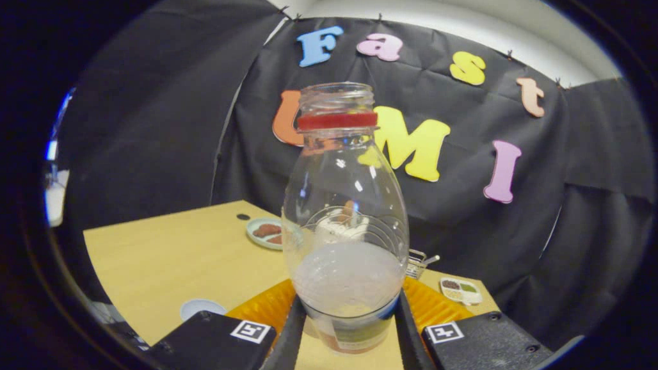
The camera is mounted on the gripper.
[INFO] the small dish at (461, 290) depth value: 481 mm
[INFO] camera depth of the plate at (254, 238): 629 mm
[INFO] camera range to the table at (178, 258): 437 mm
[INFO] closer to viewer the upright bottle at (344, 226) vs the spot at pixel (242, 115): The upright bottle at (344, 226)
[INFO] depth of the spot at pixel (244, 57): 984 mm
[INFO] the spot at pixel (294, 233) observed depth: 88 mm
